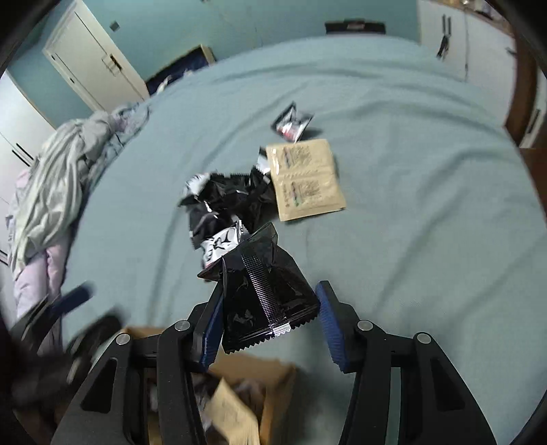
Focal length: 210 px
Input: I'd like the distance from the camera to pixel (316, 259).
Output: 21.6 cm.
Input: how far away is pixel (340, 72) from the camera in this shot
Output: 34.6 cm.
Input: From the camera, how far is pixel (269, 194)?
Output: 23.8 cm.
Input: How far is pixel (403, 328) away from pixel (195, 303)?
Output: 23.6 cm.
